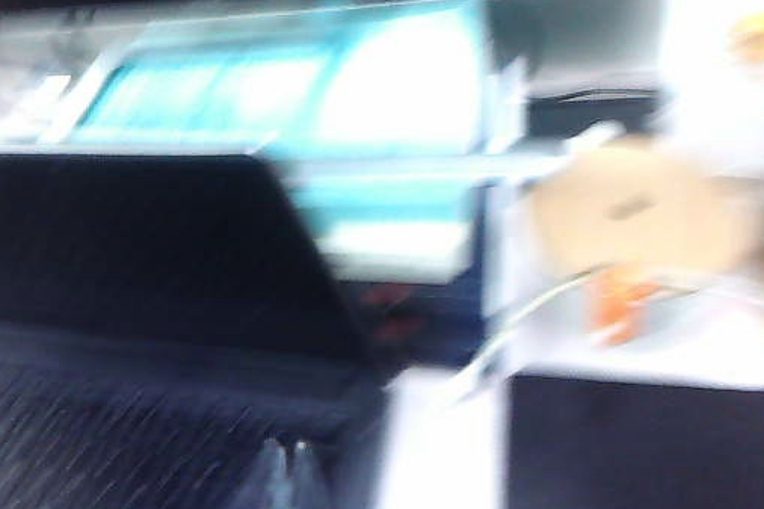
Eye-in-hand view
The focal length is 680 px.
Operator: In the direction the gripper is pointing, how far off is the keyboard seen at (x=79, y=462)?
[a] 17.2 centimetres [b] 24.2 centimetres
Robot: a
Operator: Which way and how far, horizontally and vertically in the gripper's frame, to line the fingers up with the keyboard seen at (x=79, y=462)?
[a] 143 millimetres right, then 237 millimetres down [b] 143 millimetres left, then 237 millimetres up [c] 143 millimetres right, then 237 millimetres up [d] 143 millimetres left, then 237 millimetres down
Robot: d
